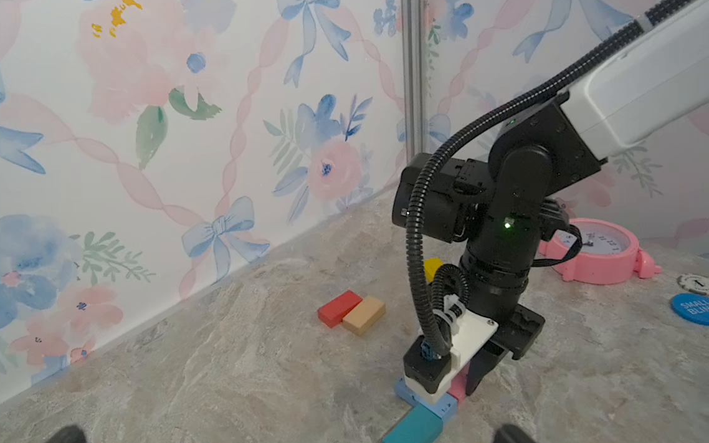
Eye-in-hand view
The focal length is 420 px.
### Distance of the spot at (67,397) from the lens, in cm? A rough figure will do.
about 50 cm

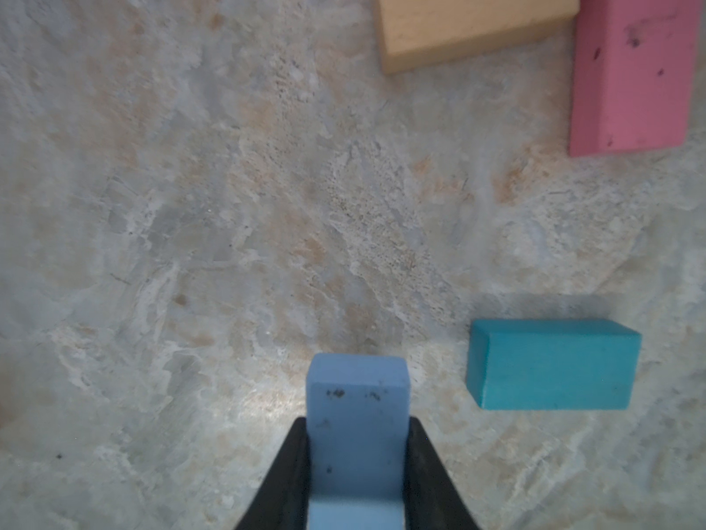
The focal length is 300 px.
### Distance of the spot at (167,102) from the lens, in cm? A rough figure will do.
about 11 cm

